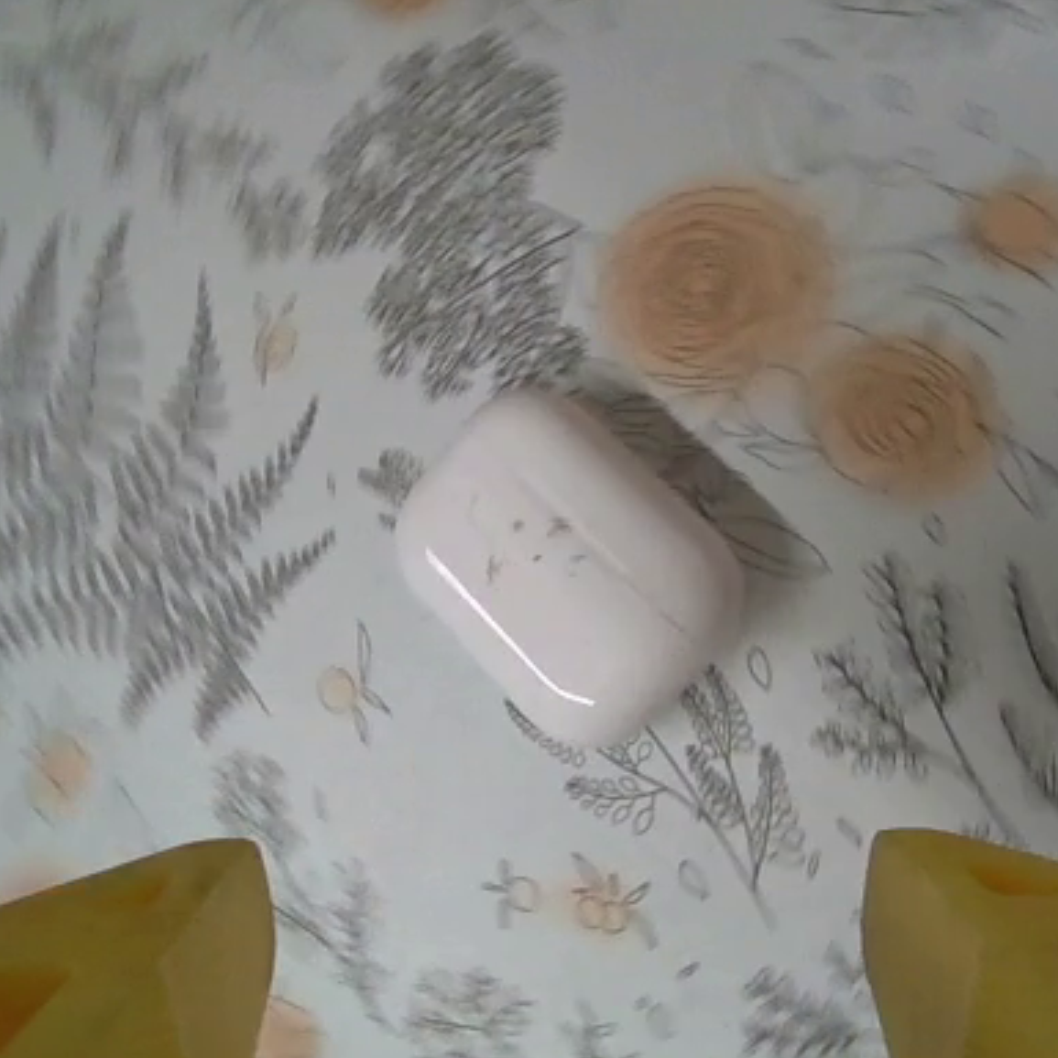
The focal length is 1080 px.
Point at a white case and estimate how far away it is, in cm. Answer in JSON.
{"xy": [572, 564], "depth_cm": 17.5}
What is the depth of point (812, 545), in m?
0.18
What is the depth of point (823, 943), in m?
0.17
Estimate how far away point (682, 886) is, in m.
0.18
